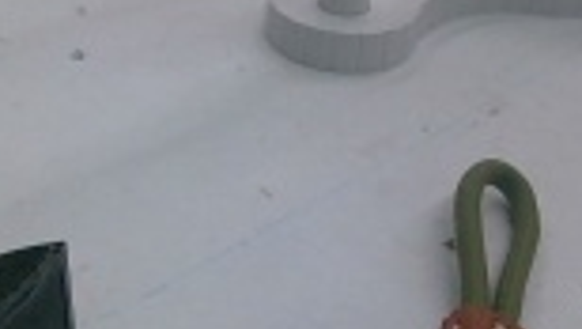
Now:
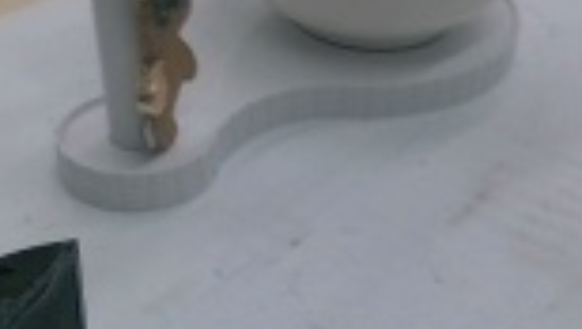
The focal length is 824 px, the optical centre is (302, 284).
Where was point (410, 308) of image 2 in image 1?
out of view
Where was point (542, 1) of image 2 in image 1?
out of view
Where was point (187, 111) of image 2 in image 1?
out of view
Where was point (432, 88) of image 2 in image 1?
out of view
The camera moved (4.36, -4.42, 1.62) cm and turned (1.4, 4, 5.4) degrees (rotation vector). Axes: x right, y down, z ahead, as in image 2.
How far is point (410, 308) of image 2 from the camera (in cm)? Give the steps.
Same point in image 1: out of view, so can't triangulate
Depth by eye: about 25.7 cm
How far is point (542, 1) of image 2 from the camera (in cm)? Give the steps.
Same point in image 1: out of view, so can't triangulate
Depth by eye: about 43.8 cm
